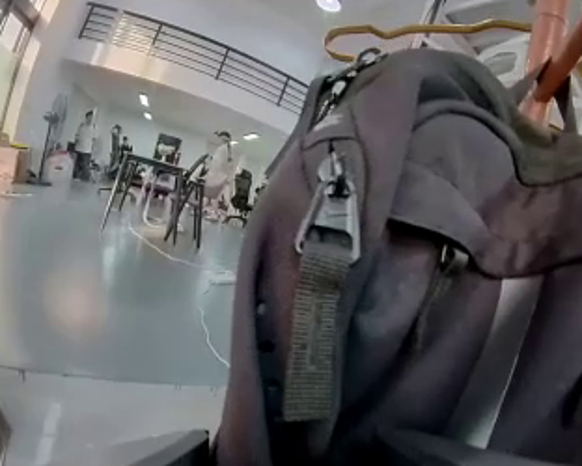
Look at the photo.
> Estimate how far from the lens the spot at pixel (202, 81) is. (in metres)
5.27 m
> Say the depth of the spot at pixel (202, 88). (in metres)
5.29 m
> Give me the range from the camera to the spot at pixel (127, 373). (in metres)
0.82 m
> How far does the spot at pixel (198, 245) lie from the point of view of this shot in metres?
2.73 m
